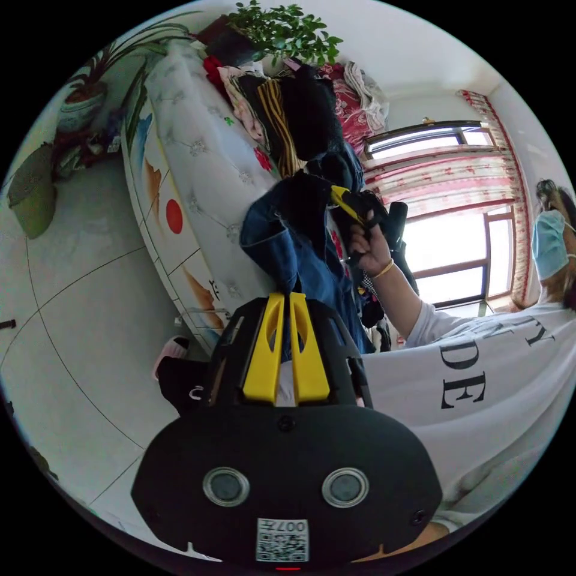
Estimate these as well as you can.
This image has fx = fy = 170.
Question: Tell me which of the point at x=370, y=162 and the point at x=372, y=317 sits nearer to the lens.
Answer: the point at x=372, y=317

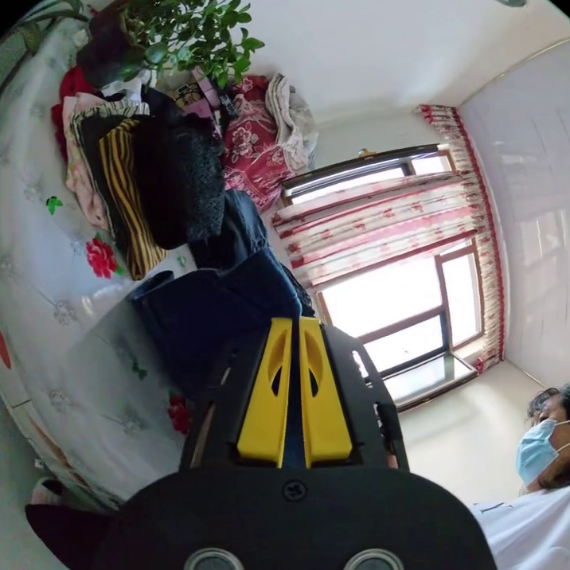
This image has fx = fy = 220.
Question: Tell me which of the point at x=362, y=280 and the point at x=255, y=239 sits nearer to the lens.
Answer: the point at x=255, y=239

